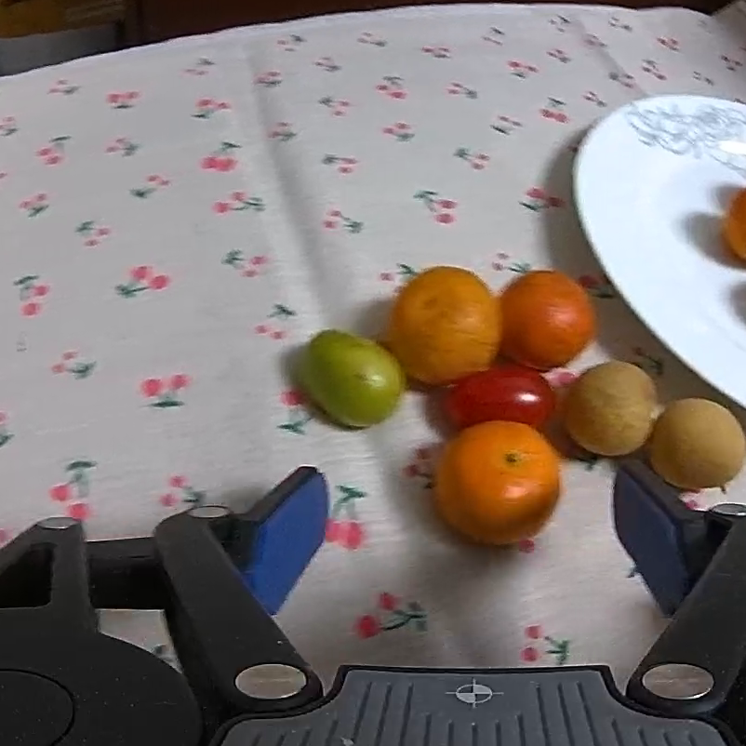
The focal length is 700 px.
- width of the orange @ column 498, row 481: 1.3 inches
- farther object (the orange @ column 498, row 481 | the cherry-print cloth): the cherry-print cloth
